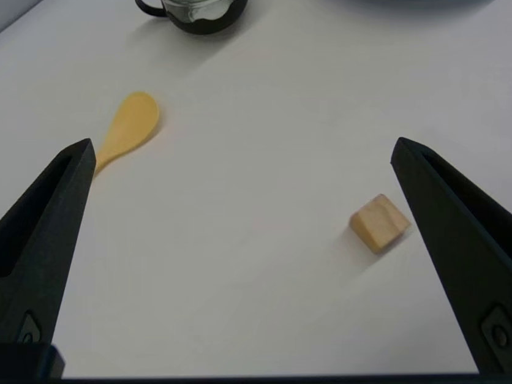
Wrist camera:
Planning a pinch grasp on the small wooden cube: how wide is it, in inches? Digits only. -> 1.1
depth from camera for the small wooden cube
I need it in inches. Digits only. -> 9.3
